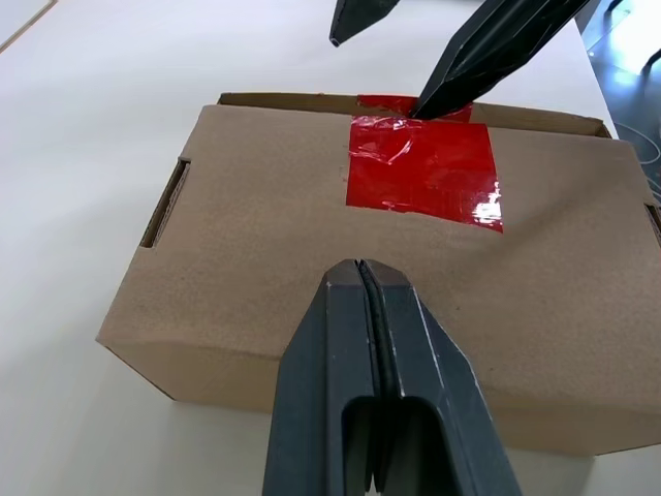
depth check: the point at (x=633, y=382) beyond the point at (x=452, y=144)? Reply YES or NO. NO
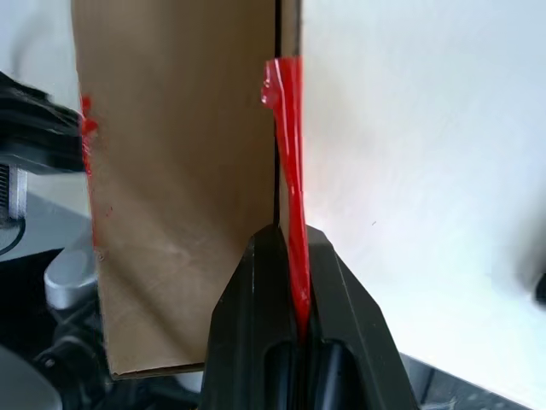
depth check: the point at (x=124, y=218) beyond the point at (x=357, y=220)? Reply YES or NO. NO
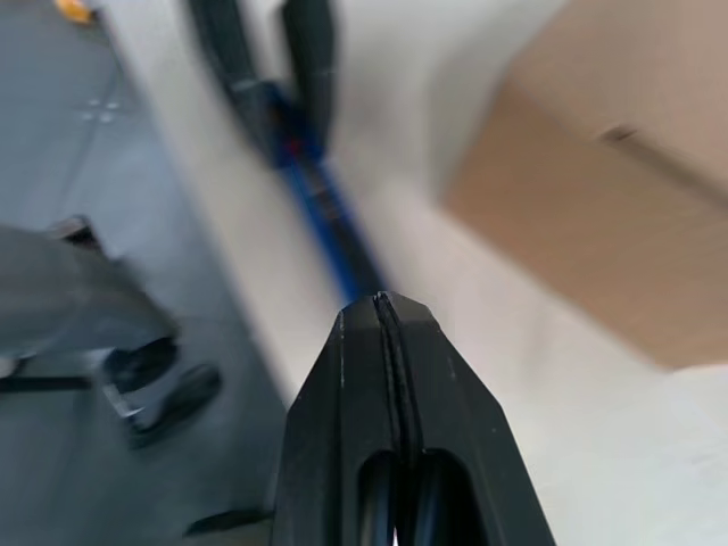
depth check: the point at (x=396, y=410) beyond the point at (x=477, y=213)? Reply YES or NO. NO
